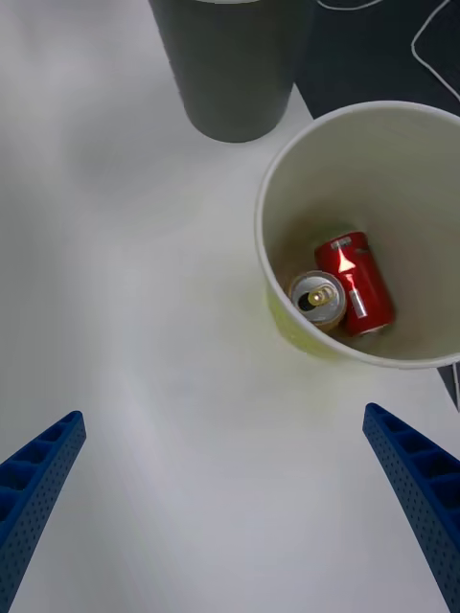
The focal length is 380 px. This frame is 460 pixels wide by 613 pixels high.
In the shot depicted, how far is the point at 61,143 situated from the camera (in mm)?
563

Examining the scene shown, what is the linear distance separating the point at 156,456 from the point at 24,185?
426 mm

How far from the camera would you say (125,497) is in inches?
17.65

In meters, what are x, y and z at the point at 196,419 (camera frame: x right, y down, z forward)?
(-0.036, 0.136, 0.469)

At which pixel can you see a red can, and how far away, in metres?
(356,284), 0.433 metres

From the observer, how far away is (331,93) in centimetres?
62.5

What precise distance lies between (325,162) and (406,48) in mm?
502

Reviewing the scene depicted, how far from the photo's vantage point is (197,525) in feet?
1.447

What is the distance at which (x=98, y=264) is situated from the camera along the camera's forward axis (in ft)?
1.695

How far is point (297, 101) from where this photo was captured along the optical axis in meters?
0.565

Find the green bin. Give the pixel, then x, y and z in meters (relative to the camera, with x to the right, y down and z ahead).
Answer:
(287,192), at (0.056, -0.105, 0.341)

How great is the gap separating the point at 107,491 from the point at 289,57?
21.57 inches

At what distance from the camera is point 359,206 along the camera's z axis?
0.416m

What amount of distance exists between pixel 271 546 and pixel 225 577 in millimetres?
63

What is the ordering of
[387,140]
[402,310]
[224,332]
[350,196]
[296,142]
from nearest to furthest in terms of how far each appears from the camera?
[296,142]
[387,140]
[350,196]
[402,310]
[224,332]

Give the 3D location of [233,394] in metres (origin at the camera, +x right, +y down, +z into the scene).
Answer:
(0.009, 0.106, 0.474)

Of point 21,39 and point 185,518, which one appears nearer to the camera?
point 185,518

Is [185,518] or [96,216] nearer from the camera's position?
[185,518]

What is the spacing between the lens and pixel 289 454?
17.98 inches
